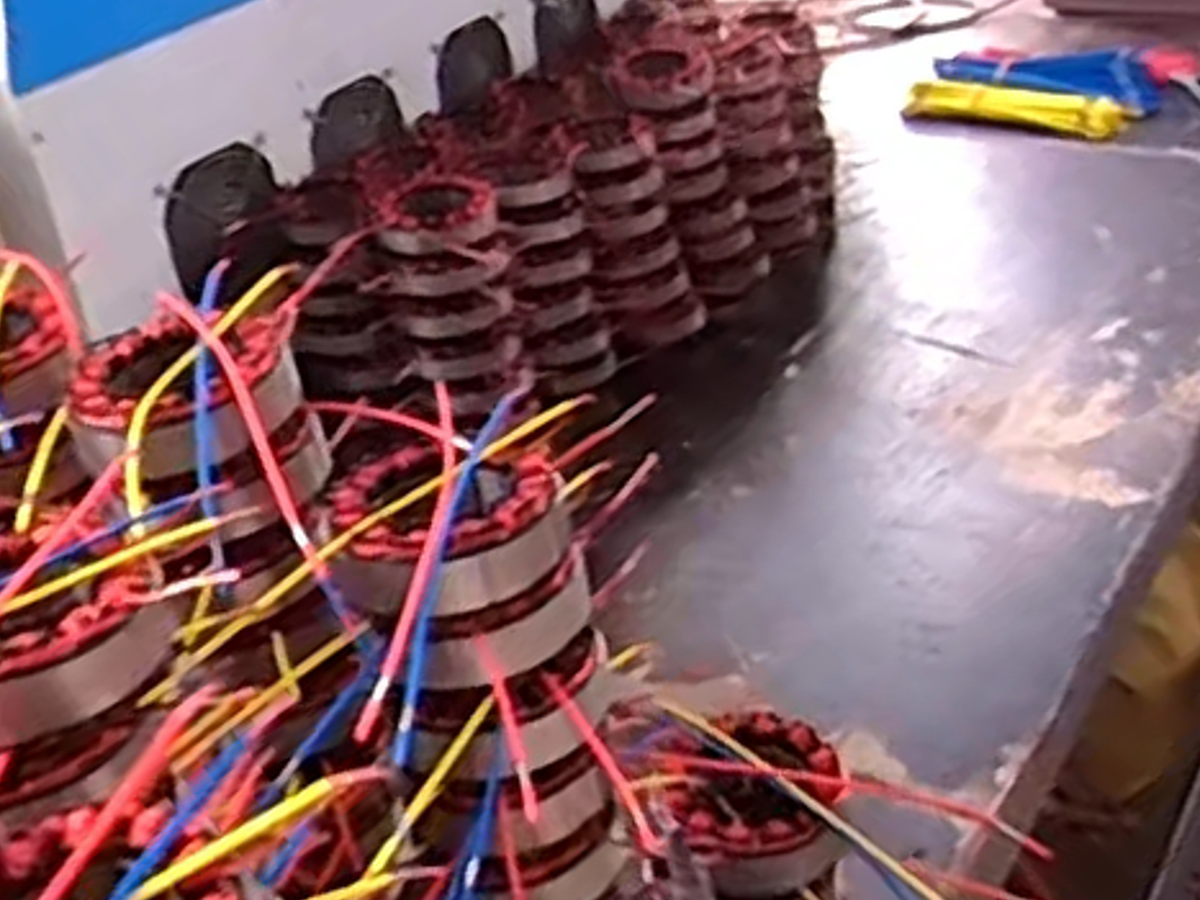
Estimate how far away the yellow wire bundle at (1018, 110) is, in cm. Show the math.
Edge pixels: (906, 96), (1130, 123)
Actual size: about 23.8 cm
Size in the image = sqrt((1130 - 906)^2 + (123 - 96)^2) = 226 px
Focal length: about 1510 px
Distance = focal length * actual size / size in the image = 1510 * 23.8 / 226 = 159.0 cm
